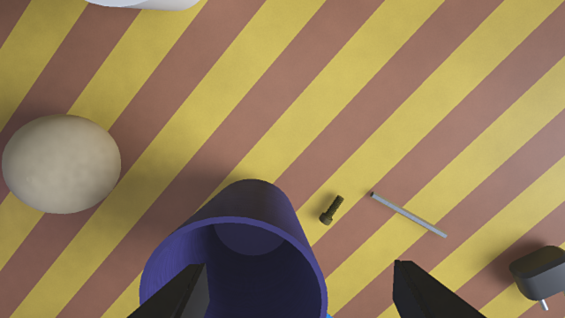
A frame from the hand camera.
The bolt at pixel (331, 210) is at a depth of 24.0 cm.
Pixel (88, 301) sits 27.0 cm from the camera.
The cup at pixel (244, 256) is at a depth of 25.1 cm.
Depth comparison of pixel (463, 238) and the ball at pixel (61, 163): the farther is pixel (463, 238).
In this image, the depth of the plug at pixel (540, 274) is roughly 23.6 cm.
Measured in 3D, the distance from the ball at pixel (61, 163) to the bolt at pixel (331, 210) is 17.0 cm.
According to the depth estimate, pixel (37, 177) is 17.8 cm from the camera.
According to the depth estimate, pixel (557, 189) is 24.2 cm from the camera.
